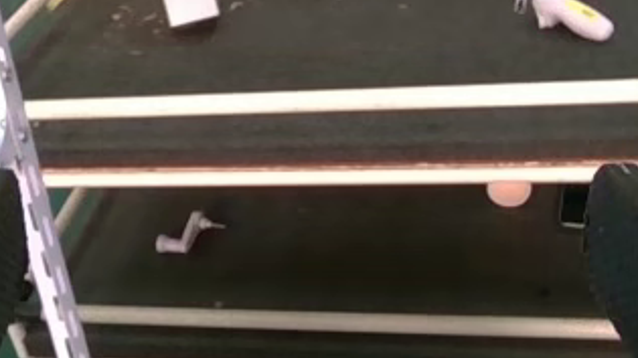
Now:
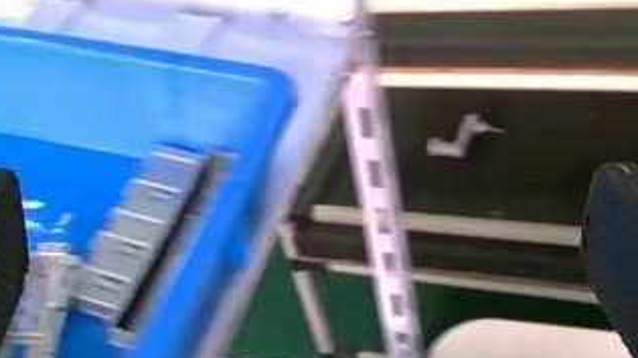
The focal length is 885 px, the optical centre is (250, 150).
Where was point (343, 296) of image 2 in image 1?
out of view
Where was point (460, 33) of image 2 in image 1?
[163, 135]
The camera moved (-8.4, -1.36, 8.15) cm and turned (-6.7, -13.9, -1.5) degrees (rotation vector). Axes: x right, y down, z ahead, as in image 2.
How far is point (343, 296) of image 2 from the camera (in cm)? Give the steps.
In image 1: out of view, so can't triangulate
Estimated depth: about 159.4 cm
